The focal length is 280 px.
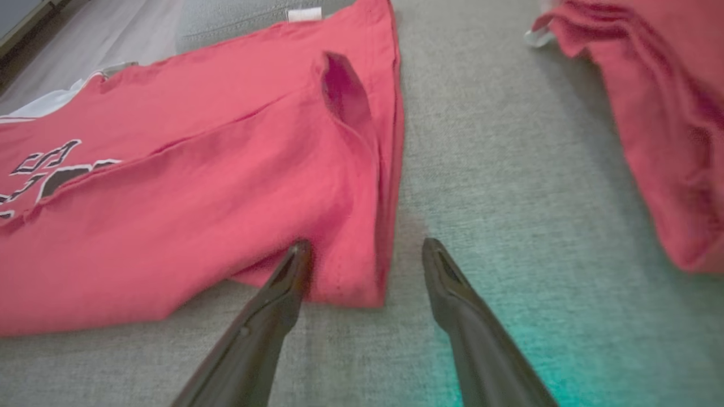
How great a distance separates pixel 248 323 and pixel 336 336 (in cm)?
3.2

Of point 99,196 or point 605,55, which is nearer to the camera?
point 605,55

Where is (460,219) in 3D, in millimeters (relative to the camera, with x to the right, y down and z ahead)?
(36, -3, 103)

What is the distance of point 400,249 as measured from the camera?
10.2cm

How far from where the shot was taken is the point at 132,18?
57.63 inches

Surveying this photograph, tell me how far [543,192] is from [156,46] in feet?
5.441

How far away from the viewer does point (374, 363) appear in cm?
8.7

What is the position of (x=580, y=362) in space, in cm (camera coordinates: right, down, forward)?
(6.3, 3.9, 7.8)

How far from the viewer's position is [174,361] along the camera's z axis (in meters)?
0.099

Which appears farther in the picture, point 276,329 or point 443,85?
point 443,85

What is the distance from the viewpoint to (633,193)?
3.79 inches

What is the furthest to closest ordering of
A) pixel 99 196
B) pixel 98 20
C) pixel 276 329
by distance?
pixel 98 20, pixel 99 196, pixel 276 329

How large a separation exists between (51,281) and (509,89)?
22.3 cm

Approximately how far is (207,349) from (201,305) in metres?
0.017

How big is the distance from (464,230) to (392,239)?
0.086 feet

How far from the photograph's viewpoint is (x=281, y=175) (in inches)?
4.55

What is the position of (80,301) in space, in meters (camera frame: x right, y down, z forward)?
(-0.111, 0.030, 0.105)

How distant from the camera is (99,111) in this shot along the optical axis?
0.683 ft

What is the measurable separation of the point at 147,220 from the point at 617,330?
0.586 ft

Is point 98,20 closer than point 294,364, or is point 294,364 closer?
point 294,364

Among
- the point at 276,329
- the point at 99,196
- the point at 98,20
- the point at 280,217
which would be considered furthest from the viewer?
the point at 98,20

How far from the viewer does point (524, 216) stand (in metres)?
0.100

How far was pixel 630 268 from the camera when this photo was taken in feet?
0.282
